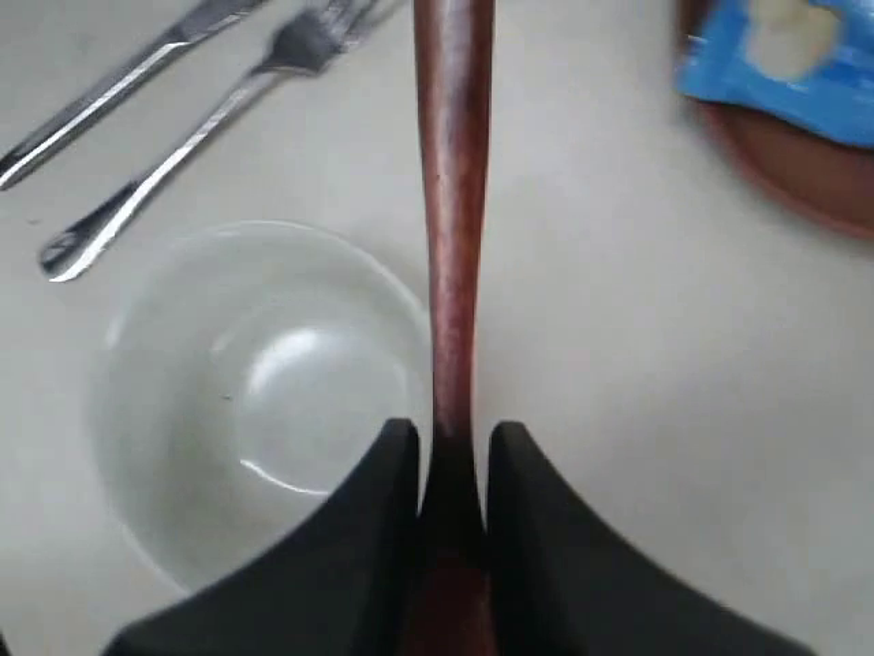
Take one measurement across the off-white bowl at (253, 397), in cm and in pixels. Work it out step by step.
Physical size: about 12.3 cm
Opposite edges: (105, 487), (388, 272)
Apparent size = sqrt((388 - 105)^2 + (487 - 272)^2) = 355 px
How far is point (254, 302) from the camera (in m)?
0.27
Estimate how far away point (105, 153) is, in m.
0.29
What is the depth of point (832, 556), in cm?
23.4
